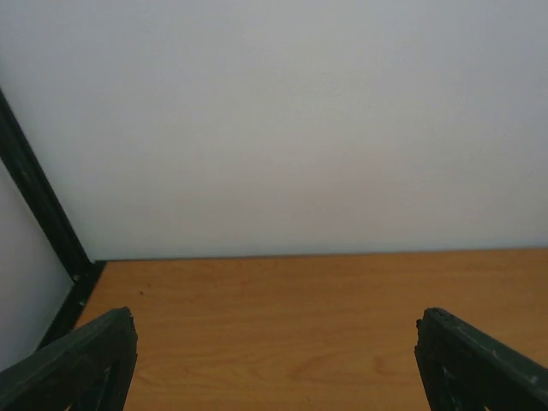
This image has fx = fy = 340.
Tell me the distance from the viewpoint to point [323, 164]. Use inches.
19.0 inches
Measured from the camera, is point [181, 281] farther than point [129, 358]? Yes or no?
Yes
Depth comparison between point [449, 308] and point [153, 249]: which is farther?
Point [153, 249]
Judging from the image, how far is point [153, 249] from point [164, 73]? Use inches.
12.2 inches
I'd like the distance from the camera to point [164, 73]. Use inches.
16.0 inches
